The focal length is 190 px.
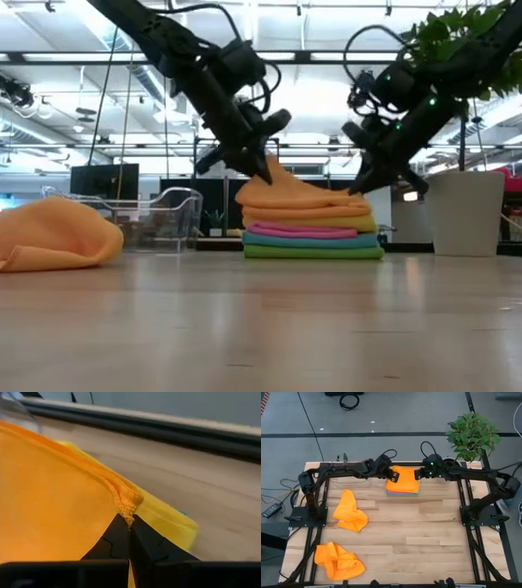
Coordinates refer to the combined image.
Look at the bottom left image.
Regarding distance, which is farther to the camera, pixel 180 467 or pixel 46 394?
pixel 46 394

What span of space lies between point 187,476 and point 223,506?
4.8cm

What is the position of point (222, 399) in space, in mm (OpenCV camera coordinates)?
(109, -109, 233)

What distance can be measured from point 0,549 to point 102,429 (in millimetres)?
211

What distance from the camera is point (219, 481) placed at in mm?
204

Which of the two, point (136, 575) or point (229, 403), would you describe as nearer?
point (136, 575)

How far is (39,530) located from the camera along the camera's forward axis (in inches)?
6.21

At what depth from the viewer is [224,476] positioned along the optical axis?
205mm

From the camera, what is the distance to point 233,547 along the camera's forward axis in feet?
0.589

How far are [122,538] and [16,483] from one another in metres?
0.137

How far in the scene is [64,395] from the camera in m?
0.363

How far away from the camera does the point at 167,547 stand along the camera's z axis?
2.72 inches

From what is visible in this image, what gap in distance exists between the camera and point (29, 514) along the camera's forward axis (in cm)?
16.1

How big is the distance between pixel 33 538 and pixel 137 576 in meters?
0.118

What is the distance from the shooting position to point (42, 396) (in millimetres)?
395

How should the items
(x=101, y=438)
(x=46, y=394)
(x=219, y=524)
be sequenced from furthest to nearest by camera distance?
(x=46, y=394)
(x=101, y=438)
(x=219, y=524)

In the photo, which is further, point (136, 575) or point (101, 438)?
point (101, 438)

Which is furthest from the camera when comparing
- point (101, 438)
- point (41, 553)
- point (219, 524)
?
point (101, 438)

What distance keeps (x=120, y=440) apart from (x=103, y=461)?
39 mm

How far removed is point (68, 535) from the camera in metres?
0.150

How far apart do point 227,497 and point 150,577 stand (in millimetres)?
160

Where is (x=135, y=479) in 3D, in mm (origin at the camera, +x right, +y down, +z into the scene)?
(5, -13, 240)

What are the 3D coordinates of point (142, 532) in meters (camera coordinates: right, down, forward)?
(0.005, 0.018, 0.082)
